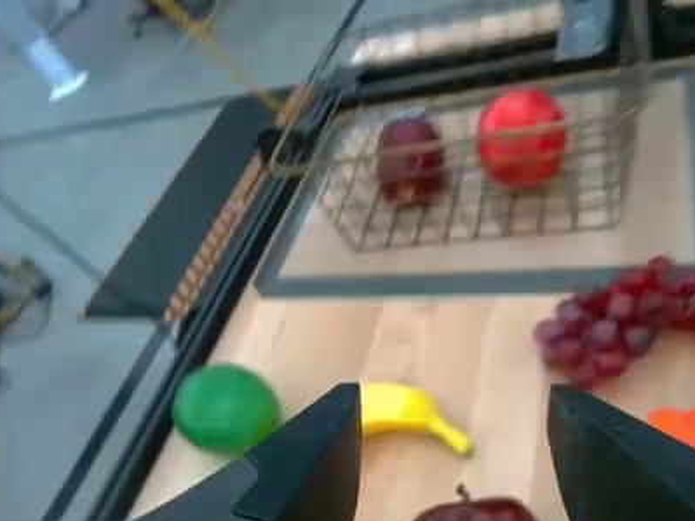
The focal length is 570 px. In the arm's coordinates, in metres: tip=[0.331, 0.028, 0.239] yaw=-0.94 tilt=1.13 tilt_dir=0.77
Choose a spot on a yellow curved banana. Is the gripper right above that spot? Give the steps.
Yellow curved banana: at (399, 408)
Where the gripper would land: below the image
Offset right in the image ≈ -0.075 m
Offset up in the image ≈ 0.156 m
Image right, in the arm's axes = (cos(yaw), sin(yaw)) = (cos(-0.94), sin(-0.94)) = (0.590, -0.808)
Image up, in the arm's axes = (-sin(yaw), cos(yaw)) = (0.808, 0.590)
Move = offset right * image right + offset up * image up = -0.075 * (0.590, -0.808) + 0.156 * (0.808, 0.590) = (0.082, 0.153) m
Target = tip + move = (0.331, 0.028) + (0.082, 0.153) = (0.413, 0.181) m
Length of the move = sqrt(0.082^2 + 0.153^2) = 0.174 m
Lined up (within 0.02 m)? 0.174 >= 0.02, so no
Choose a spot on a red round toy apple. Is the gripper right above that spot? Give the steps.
Red round toy apple: at (523, 133)
Where the gripper would land: below the image
Offset right in the image ≈ 0.043 m
Offset up in the image ≈ 0.327 m
Image right, in the arm's axes = (cos(yaw), sin(yaw)) = (cos(-0.94), sin(-0.94)) = (0.590, -0.808)
Image up, in the arm's axes = (-sin(yaw), cos(yaw)) = (0.808, 0.590)
Move = offset right * image right + offset up * image up = 0.043 * (0.590, -0.808) + 0.327 * (0.808, 0.590) = (0.290, 0.158) m
Target = tip + move = (0.331, 0.028) + (0.290, 0.158) = (0.621, 0.186) m
Length of the move = sqrt(0.290^2 + 0.158^2) = 0.330 m
Lined up (within 0.02 m)? 0.330 >= 0.02, so no
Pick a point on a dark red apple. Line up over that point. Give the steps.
Dark red apple: at (410, 150)
Where the gripper would land: below the image
Offset right in the image ≈ -0.048 m
Offset up in the image ≈ 0.370 m
Image right, in the arm's axes = (cos(yaw), sin(yaw)) = (cos(-0.94), sin(-0.94)) = (0.590, -0.808)
Image up, in the arm's axes = (-sin(yaw), cos(yaw)) = (0.808, 0.590)
Move = offset right * image right + offset up * image up = -0.048 * (0.590, -0.808) + 0.370 * (0.808, 0.590) = (0.271, 0.257) m
Target = tip + move = (0.331, 0.028) + (0.271, 0.257) = (0.602, 0.285) m
Length of the move = sqrt(0.271^2 + 0.257^2) = 0.373 m
Lined up before the move (within 0.02 m)? 0.373 >= 0.02, so no
